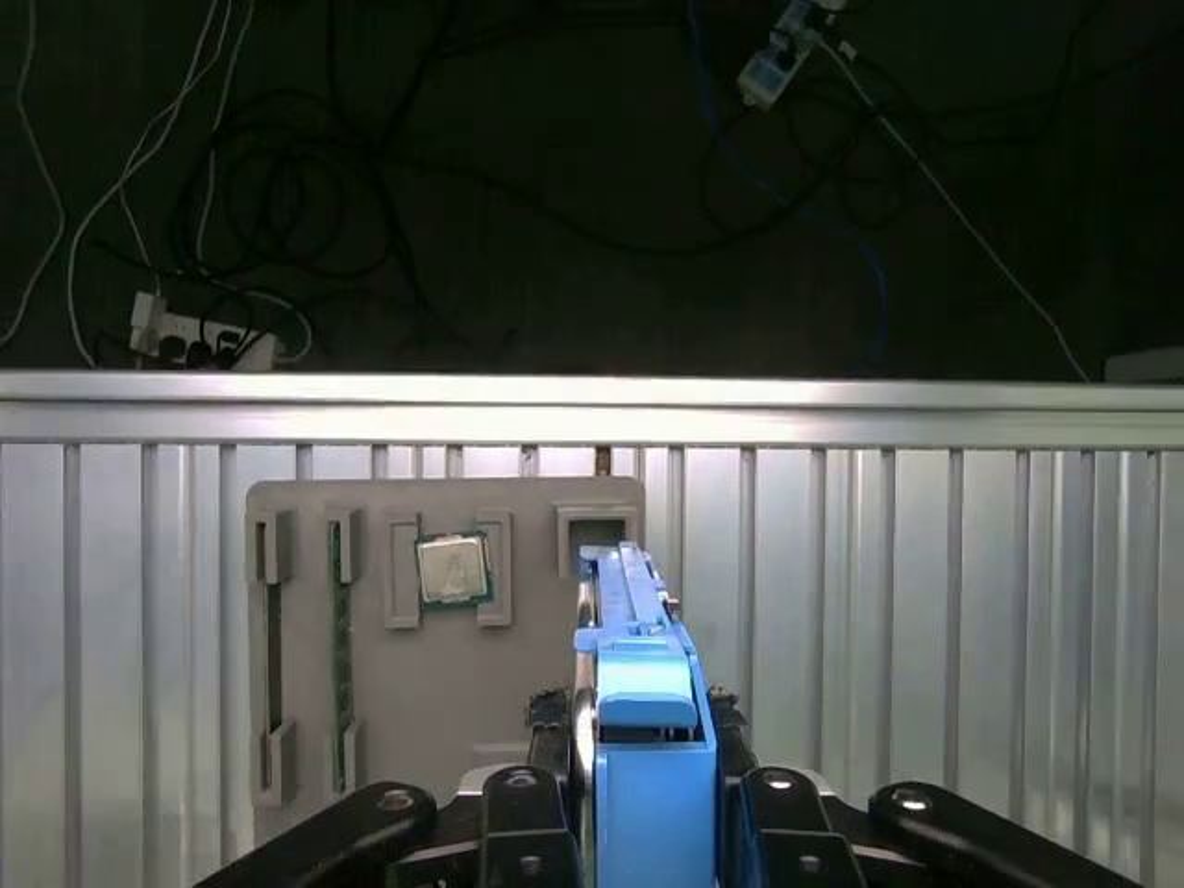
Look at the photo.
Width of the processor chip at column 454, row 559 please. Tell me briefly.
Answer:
In reality, the processor chip at column 454, row 559 is 3.5 centimeters wide.
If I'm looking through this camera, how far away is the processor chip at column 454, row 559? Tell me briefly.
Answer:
Along the camera's viewing axis, the processor chip at column 454, row 559 is 37.2 centimeters out.
